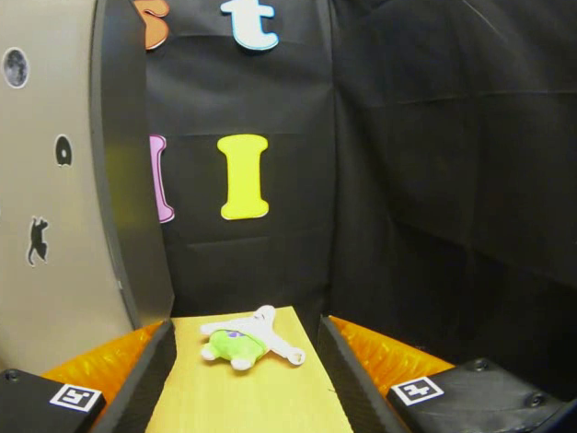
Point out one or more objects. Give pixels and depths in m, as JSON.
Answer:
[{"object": "door", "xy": [17, 223], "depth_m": 0.157}]

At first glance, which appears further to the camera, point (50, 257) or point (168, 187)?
point (168, 187)

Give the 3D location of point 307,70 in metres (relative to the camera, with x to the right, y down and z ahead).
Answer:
(0.079, -0.522, 0.831)

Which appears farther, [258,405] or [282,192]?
[282,192]

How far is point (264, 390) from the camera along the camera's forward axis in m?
0.539

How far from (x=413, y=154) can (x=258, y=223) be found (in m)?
0.509

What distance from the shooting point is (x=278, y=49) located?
2.573 feet

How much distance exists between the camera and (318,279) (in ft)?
3.467

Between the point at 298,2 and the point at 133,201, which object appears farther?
the point at 298,2

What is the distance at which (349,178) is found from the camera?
89.6 cm

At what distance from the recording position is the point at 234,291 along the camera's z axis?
0.940 metres

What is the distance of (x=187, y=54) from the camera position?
2.313ft

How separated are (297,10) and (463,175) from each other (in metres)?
0.791

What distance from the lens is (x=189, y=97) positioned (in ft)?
2.429

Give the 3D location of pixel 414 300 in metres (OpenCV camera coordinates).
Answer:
(0.355, 0.265, 0.734)

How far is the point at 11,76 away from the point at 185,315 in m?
0.918

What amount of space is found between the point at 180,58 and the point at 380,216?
0.788 meters

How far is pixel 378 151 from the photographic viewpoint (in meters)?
0.773
